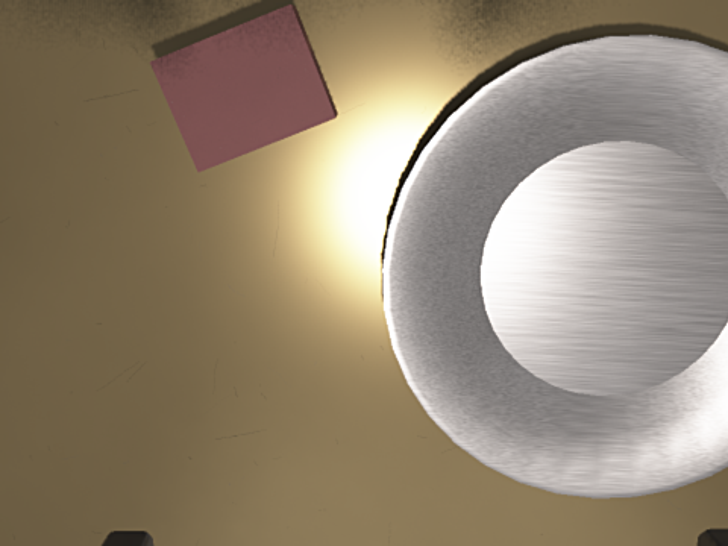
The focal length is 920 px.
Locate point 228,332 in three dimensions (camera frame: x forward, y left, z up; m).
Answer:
(0.415, 0.061, -0.027)

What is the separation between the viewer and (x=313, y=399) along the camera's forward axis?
0.423m

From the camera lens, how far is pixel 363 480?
43.3cm

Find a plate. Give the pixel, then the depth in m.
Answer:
(622, 266), 0.402 m

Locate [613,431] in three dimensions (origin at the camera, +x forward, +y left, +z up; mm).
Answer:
(415, -113, -72)

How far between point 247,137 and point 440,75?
0.281ft

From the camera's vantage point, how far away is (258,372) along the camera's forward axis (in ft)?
1.378

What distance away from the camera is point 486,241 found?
1.313ft

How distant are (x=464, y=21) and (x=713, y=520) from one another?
0.262m

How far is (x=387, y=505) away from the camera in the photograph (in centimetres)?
43.6

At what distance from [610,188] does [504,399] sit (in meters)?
0.104

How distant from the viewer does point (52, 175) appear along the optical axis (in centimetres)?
39.8

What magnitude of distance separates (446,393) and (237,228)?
0.118 m

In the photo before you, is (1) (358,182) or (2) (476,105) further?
(1) (358,182)

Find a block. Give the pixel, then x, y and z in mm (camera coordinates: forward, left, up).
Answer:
(244, 88), at (365, 47, 73)

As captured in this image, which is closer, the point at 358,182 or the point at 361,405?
the point at 358,182

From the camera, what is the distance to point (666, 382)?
0.415m

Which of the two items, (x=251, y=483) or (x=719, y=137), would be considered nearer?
(x=719, y=137)

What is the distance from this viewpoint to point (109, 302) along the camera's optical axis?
0.412 metres
